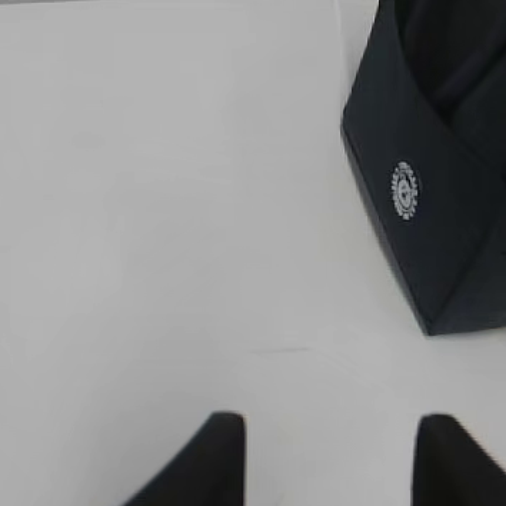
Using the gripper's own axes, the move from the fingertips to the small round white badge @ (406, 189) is 4.4 cm to the right, 2.4 cm down and 26.8 cm forward.
